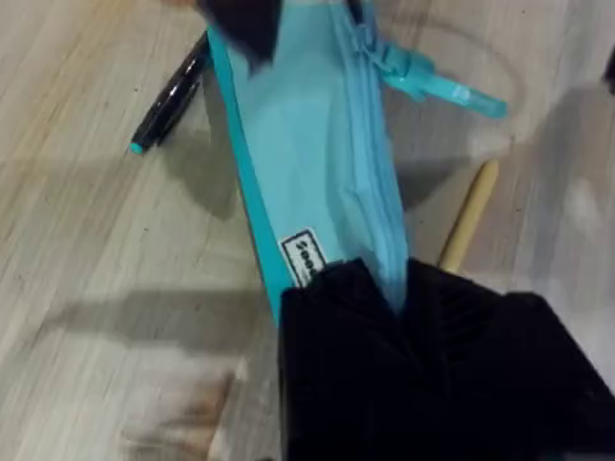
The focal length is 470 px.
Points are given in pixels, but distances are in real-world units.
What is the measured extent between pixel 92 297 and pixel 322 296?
0.15m

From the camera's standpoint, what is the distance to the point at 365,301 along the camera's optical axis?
0.16 metres

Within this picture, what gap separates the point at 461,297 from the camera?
168mm

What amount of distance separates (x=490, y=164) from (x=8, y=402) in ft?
0.99

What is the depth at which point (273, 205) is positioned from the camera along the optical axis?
0.757 ft

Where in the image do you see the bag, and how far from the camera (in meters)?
(314, 141), 0.205 meters

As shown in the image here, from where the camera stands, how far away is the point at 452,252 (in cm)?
27.9

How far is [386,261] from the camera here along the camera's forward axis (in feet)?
0.58

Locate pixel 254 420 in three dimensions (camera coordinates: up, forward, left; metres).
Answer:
(-0.100, 0.242, 0.028)

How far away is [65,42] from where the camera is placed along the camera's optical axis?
0.28 meters

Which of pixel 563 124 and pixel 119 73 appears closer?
pixel 119 73

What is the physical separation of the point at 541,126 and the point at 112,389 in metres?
0.30

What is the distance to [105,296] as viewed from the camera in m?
0.24

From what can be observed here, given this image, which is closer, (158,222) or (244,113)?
(244,113)

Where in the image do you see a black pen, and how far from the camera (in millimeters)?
(171, 97), 271 millimeters

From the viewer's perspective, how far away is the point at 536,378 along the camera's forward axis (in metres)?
0.13

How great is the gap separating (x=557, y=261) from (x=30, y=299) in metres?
0.30

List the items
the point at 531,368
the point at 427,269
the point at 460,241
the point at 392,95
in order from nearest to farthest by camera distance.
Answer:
the point at 531,368 < the point at 427,269 < the point at 460,241 < the point at 392,95

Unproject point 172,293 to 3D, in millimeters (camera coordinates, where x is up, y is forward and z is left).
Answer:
(-35, 251, 74)
